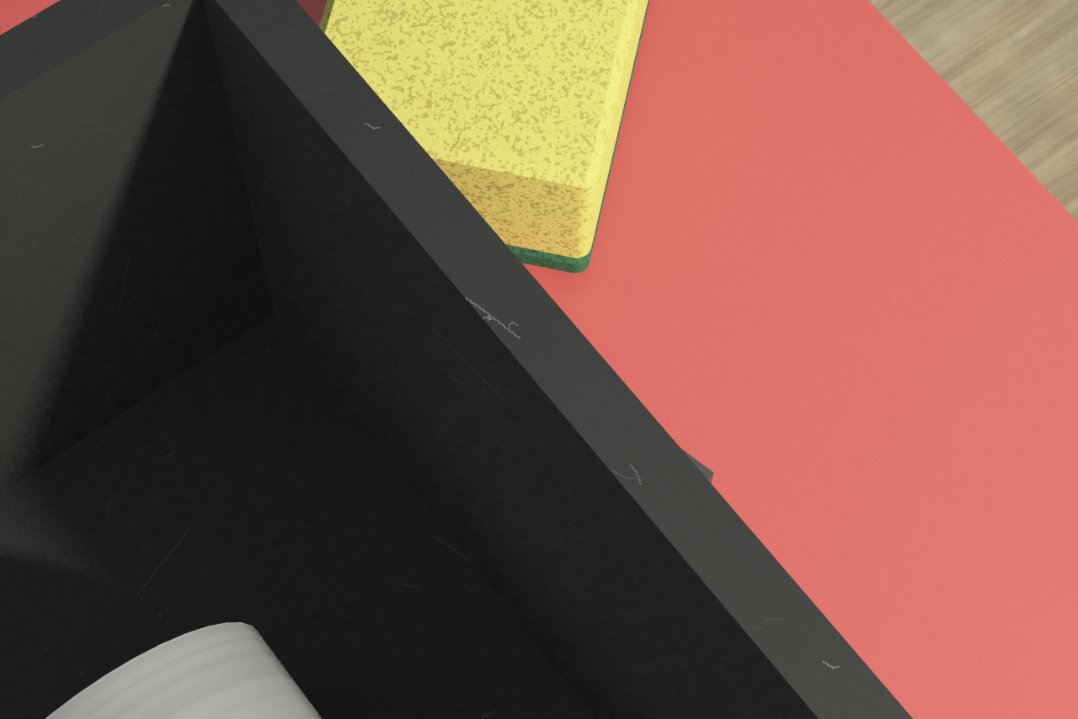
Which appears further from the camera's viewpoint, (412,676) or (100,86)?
(412,676)

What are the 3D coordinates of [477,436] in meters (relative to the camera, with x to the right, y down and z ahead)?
(-0.010, 0.013, 0.327)

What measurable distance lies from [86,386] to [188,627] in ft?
0.166

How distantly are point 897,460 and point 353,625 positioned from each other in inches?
4.54

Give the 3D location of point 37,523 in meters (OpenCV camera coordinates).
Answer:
(-0.099, 0.032, 0.392)

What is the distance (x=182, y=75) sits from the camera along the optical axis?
323 mm

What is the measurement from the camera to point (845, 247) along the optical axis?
0.426m

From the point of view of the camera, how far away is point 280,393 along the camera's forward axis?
15.95 inches

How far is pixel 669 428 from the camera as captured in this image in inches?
16.03

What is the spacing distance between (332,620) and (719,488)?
8.2 centimetres

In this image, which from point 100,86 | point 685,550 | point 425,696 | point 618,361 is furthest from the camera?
point 618,361

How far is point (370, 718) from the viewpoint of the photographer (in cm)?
37.8

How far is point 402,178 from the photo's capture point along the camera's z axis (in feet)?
0.960

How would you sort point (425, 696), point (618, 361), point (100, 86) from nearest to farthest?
point (100, 86)
point (425, 696)
point (618, 361)

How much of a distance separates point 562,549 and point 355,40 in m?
0.127

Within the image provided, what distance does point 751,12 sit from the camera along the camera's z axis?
17.74 inches

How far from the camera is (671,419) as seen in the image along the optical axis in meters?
0.408

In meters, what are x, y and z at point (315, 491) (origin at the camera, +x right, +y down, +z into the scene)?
(-0.045, 0.026, 0.397)

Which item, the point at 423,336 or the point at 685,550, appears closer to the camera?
the point at 685,550

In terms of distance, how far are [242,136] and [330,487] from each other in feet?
0.277

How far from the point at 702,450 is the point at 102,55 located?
0.514 ft

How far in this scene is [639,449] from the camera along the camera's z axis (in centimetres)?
27.6
